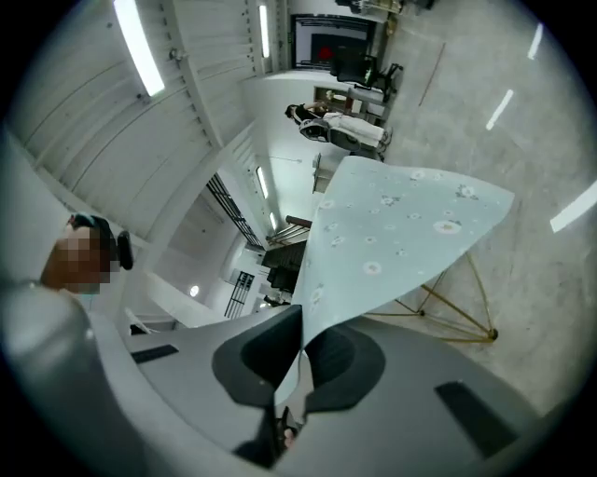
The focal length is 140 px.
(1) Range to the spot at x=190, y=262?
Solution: 5.92 m.
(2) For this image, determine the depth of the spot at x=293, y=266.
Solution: Somewhere near 3.07 m.
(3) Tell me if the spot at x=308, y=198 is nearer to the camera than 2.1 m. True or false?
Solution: False
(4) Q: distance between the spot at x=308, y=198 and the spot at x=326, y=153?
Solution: Close to 1.89 m.
